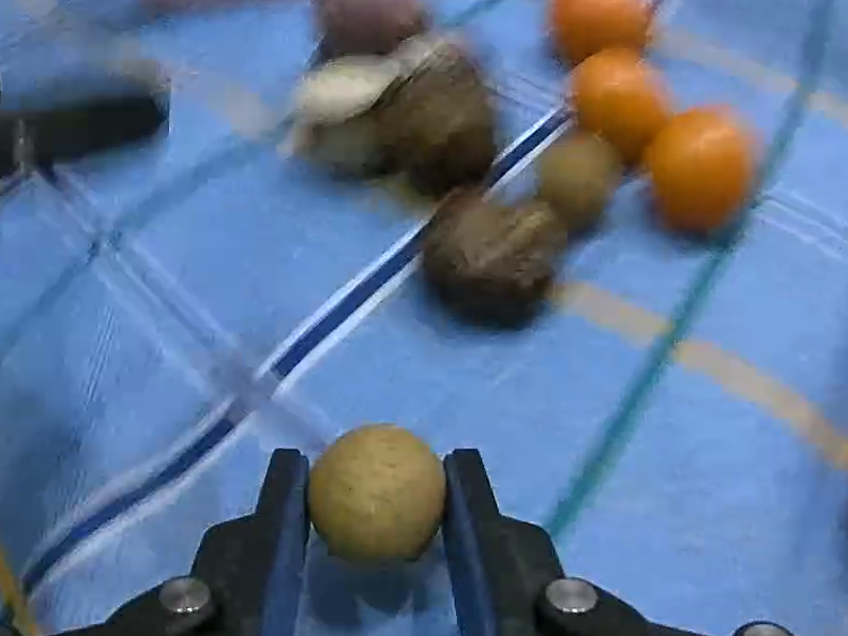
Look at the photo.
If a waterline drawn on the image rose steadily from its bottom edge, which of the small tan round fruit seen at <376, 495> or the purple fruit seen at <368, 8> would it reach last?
the purple fruit
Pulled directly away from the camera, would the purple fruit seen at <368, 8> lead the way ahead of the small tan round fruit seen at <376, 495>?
yes
